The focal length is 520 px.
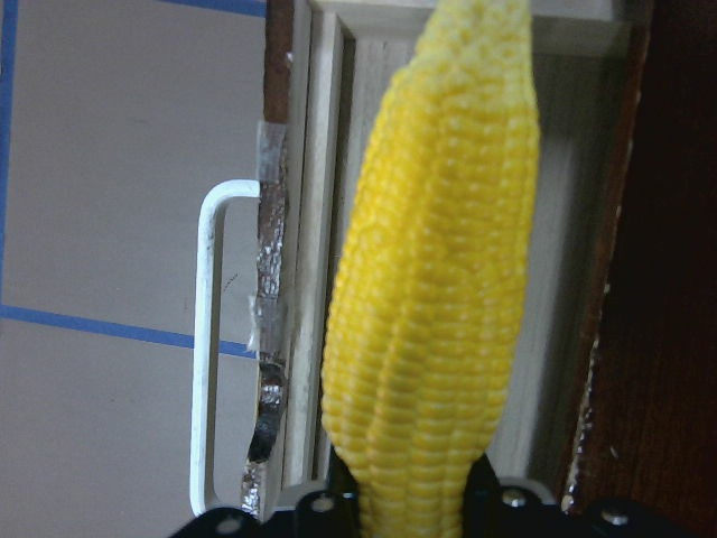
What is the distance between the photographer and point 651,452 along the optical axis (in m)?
0.164

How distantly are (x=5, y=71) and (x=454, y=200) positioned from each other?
14.40 inches

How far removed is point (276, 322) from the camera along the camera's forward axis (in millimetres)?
170

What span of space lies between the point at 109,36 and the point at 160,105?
0.177ft

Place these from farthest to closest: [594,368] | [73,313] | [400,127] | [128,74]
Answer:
[73,313]
[128,74]
[594,368]
[400,127]

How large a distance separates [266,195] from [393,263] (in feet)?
0.217

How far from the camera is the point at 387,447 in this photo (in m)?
0.121

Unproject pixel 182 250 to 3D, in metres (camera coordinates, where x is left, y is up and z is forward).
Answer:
(0.126, 0.015, 0.365)

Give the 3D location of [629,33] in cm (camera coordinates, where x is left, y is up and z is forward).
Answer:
(-8.0, 7.1, 15.5)

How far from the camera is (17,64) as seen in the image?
34.3cm

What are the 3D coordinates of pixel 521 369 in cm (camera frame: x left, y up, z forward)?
(-5.7, -3.5, 18.4)

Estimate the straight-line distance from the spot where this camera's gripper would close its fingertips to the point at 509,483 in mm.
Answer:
43

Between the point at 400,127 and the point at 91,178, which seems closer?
the point at 400,127

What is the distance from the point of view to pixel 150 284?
1.212ft

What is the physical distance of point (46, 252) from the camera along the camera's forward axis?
36.5 centimetres

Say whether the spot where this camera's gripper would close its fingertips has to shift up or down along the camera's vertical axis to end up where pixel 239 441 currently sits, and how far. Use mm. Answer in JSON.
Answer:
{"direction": "down", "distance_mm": 70}

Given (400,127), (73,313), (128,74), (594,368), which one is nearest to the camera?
(400,127)

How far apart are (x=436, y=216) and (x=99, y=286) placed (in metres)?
0.328

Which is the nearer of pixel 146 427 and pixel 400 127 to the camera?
pixel 400 127

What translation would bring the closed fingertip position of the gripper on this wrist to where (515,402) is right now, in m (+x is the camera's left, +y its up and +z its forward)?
(-0.043, 0.010, 0.026)

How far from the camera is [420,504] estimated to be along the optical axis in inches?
4.77

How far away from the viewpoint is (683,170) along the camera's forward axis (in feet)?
0.499

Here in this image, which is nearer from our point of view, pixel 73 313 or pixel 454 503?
pixel 454 503

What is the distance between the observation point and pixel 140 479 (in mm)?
395

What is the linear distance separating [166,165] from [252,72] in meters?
0.086

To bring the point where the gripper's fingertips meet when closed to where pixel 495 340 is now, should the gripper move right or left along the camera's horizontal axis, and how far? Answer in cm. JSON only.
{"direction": "right", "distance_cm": 1.9}

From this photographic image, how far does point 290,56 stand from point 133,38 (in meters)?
0.241
